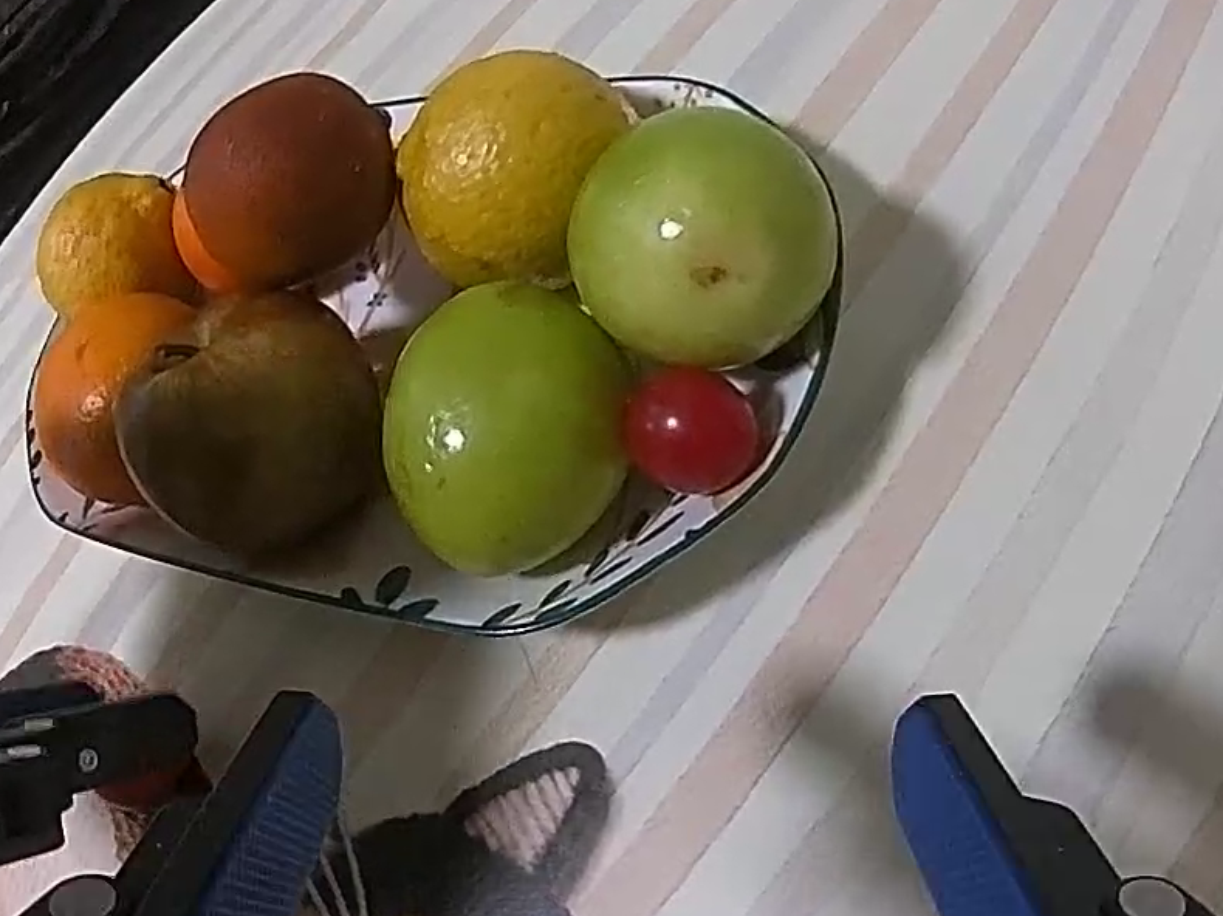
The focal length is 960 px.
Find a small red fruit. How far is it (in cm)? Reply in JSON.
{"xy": [689, 426], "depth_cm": 18.4}
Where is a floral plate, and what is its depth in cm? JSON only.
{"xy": [572, 587], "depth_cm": 19.7}
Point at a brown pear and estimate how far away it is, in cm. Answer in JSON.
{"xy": [248, 415], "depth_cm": 20.1}
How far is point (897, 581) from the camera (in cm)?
19.8
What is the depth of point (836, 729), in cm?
18.8
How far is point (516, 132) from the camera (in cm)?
20.8
